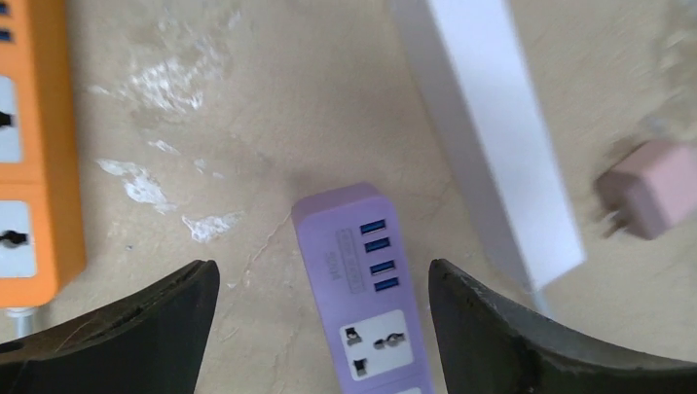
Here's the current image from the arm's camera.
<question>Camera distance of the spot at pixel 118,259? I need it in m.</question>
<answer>0.211 metres.</answer>
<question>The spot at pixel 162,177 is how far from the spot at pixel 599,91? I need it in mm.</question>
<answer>244 millimetres.</answer>
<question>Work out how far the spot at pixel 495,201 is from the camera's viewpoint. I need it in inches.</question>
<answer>7.7 inches.</answer>
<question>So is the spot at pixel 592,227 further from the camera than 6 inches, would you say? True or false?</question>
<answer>True.</answer>
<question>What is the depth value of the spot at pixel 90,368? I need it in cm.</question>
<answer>7.3 centimetres.</answer>
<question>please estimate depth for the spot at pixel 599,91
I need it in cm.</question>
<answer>24.0 centimetres.</answer>
